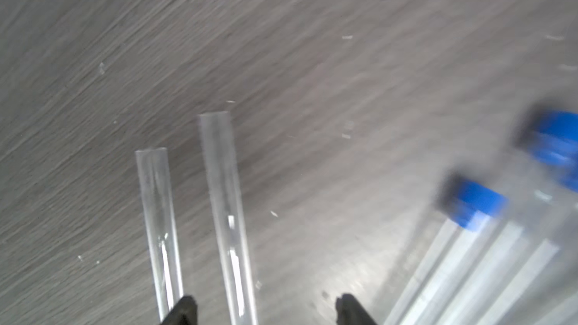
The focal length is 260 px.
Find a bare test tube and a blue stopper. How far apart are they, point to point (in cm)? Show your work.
Bare test tube: pixel (217, 137), depth ≈ 14.4 cm
Blue stopper: pixel (475, 200), depth ≈ 12.4 cm
Difference in the image plane ≈ 13.0 cm
Depth difference = 14.4 - 12.4 = 2.0 cm
Straight-line distance = sqrt(difference in the image plane^2 + depth difference^2) = sqrt(13.0^2 + 2.0^2) = 13.2 cm
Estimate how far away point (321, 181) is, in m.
0.140
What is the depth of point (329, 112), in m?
0.135
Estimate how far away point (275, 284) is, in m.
0.152
